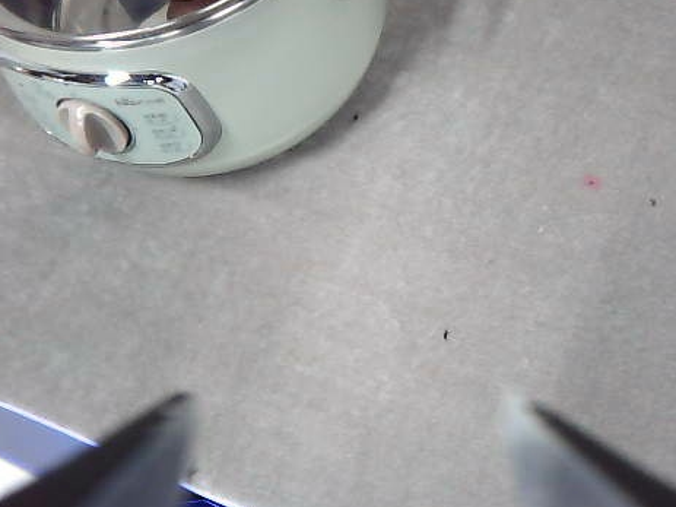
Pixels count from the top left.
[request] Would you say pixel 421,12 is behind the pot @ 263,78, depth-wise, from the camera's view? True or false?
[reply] True
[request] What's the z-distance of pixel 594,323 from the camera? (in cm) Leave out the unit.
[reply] 36.3
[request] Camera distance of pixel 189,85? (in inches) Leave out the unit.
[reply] 13.5
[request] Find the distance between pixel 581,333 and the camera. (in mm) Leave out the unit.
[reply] 362
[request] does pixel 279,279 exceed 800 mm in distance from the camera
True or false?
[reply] False
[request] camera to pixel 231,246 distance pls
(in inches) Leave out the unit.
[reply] 16.5
